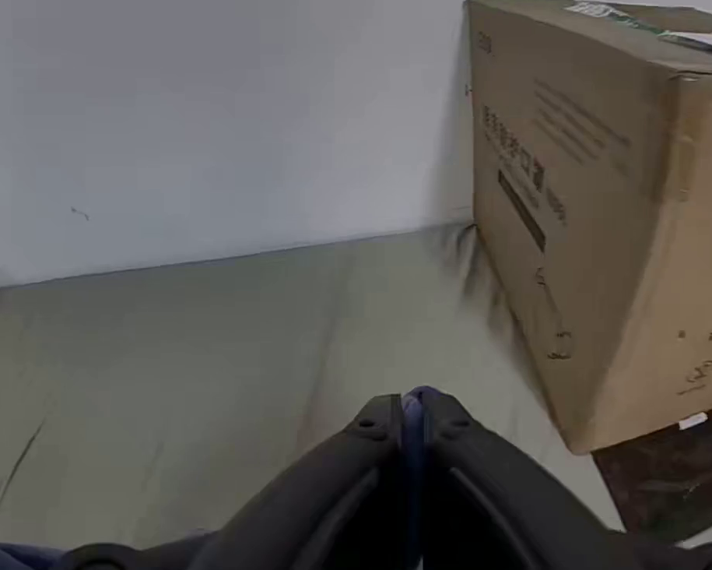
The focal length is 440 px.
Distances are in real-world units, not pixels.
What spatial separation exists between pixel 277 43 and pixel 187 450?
0.709m

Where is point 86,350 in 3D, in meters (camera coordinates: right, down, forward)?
(-0.556, 0.149, 0.814)

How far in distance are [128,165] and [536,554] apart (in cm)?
101.3

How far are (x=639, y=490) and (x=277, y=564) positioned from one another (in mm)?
592

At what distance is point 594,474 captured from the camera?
0.497 meters

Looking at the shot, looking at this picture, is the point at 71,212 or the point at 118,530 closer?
the point at 118,530

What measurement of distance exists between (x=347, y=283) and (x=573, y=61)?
0.602 m

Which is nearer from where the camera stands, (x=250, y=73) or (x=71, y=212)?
(x=250, y=73)

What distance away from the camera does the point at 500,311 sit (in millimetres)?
755

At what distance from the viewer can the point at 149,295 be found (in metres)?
0.932

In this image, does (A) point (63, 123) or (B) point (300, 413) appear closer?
(B) point (300, 413)

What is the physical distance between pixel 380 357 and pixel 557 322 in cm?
29.1

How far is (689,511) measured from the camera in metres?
0.412

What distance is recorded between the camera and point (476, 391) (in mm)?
638

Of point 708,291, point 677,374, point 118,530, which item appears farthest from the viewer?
point 118,530

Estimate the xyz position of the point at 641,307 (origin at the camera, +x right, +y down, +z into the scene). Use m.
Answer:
(0.260, 0.029, 0.351)

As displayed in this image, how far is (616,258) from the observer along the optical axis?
14.51 inches

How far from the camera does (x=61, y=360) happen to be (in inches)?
31.37

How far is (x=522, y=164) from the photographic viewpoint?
0.592 meters

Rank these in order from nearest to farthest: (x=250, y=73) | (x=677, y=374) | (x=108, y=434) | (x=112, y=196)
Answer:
(x=677, y=374) < (x=108, y=434) < (x=250, y=73) < (x=112, y=196)

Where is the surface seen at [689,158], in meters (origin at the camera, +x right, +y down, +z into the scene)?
(0.244, -0.086, 0.253)

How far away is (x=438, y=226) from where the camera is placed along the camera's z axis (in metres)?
0.983

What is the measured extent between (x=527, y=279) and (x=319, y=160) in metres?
0.485
